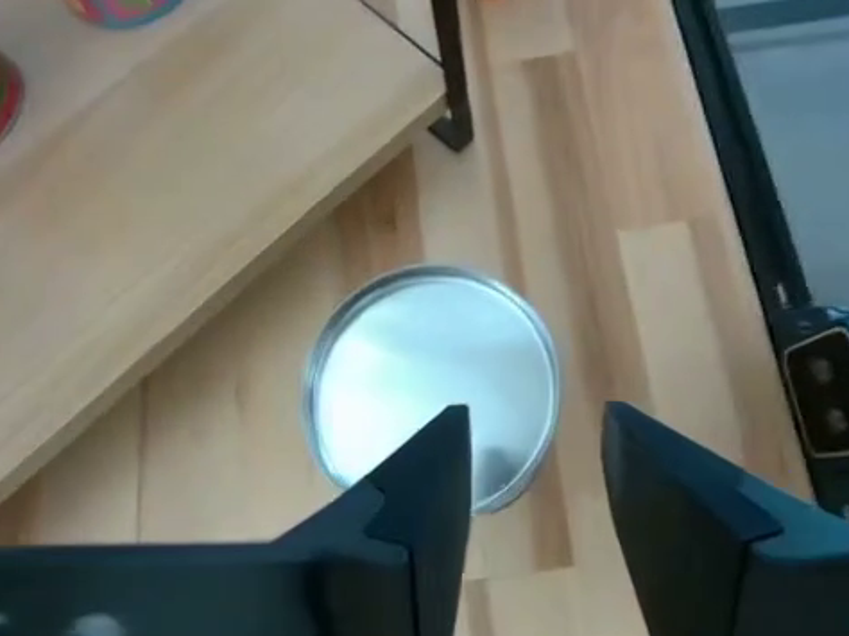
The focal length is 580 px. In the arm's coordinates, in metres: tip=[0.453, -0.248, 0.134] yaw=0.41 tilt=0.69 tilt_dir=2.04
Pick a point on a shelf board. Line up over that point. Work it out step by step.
Shelf board: pixel (212, 122)
Where the gripper would land: (531, 452)
Error right in the picture ≈ -0.129 m
Error up in the picture ≈ 0.143 m
Picture right, in the arm's axes = (cos(yaw), sin(yaw)) = (cos(0.41), sin(0.41)) = (0.917, 0.399)
Picture up, in the arm's axes = (-sin(yaw), cos(yaw)) = (-0.399, 0.917)
Move = error right × picture right + error up × picture up = -0.129 × (0.917, 0.399) + 0.143 × (-0.399, 0.917) = (-0.175, 0.080) m
New position = tip + move = (0.453, -0.248) + (-0.175, 0.080) = (0.278, -0.168) m
Length of the move = √((-0.175)² + 0.080²) = 0.192 m
Lined up before the move (within 0.02 m)? 0.192 ≥ 0.02, so no
